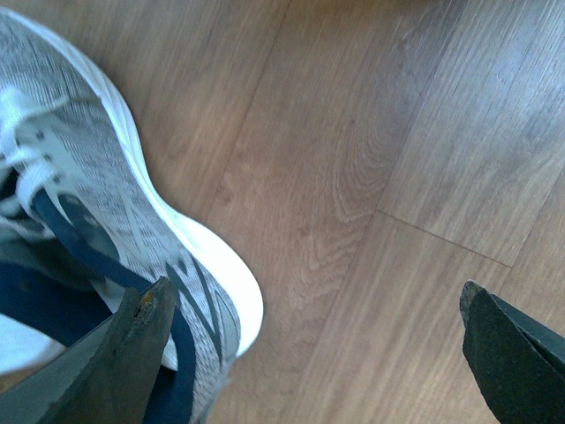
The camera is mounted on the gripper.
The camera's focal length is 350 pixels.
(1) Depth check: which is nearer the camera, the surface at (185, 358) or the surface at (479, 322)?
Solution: surface at (479, 322)
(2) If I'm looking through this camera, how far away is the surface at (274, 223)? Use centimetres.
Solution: 24.3
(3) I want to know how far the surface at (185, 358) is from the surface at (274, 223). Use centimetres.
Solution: 11.2
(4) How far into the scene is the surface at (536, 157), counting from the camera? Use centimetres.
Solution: 23.4
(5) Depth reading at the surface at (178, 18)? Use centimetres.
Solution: 22.8
